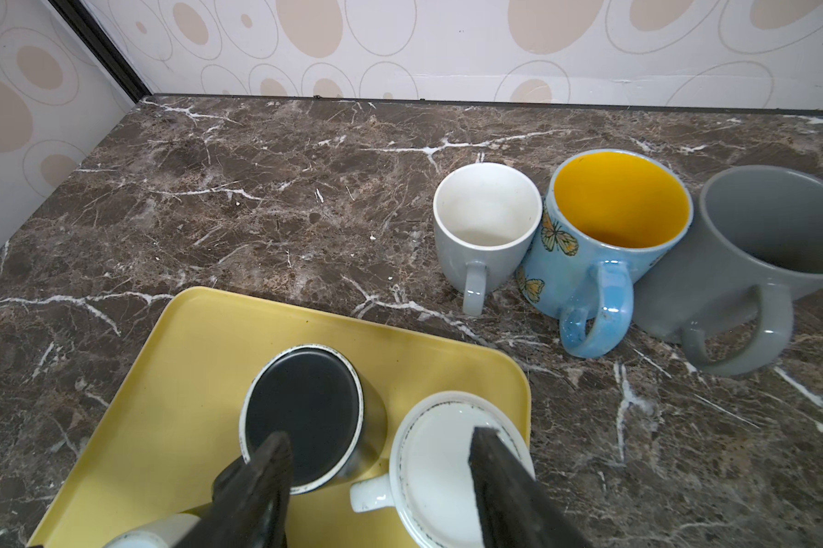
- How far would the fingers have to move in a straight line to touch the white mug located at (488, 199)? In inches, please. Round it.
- About 9 inches.
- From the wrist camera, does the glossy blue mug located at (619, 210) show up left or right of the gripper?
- Right, no doubt.
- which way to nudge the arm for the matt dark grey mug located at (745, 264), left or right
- right
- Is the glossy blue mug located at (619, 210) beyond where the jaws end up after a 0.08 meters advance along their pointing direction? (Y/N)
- Y
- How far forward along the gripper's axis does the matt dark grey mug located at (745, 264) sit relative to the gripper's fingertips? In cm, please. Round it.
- Approximately 10 centimeters.
